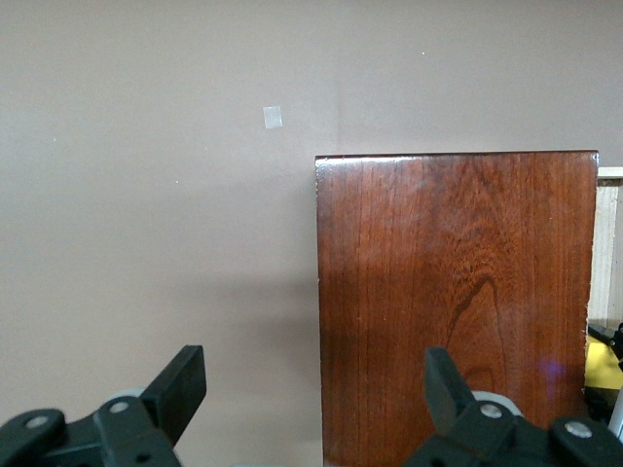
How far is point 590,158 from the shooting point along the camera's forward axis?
0.34 m

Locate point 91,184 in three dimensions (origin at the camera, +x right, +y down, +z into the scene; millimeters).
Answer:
(-324, -77, 543)

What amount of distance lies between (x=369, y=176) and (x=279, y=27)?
313mm

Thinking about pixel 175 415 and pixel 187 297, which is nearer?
pixel 175 415

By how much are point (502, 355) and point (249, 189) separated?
14.87 inches

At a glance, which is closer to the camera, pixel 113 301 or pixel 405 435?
pixel 405 435

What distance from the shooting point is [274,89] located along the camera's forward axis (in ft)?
1.73

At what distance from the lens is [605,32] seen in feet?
1.71

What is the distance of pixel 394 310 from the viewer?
0.35 meters

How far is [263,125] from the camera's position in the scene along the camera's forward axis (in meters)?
0.53

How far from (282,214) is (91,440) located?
45.3 centimetres

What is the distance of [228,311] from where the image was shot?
56.4 cm

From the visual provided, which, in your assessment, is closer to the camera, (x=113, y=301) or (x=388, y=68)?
(x=388, y=68)

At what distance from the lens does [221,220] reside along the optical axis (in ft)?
1.80

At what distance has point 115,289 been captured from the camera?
1.840 feet

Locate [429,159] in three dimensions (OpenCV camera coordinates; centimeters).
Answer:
(10.3, -7.0, 33.6)

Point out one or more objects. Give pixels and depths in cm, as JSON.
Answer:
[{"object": "box", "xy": [457, 293], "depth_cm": 35.0}]

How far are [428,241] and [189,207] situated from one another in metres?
0.35
